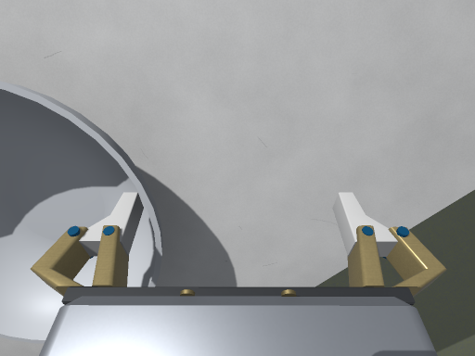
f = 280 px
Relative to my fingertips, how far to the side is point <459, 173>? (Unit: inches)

5.2 to the right

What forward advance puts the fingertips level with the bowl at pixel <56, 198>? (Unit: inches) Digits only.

0.8

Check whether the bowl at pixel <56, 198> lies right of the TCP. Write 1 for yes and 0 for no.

0

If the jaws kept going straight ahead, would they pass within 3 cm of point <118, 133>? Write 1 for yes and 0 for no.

0

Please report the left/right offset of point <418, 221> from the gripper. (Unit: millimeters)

117 to the right

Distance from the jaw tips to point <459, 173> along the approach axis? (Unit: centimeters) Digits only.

2.8

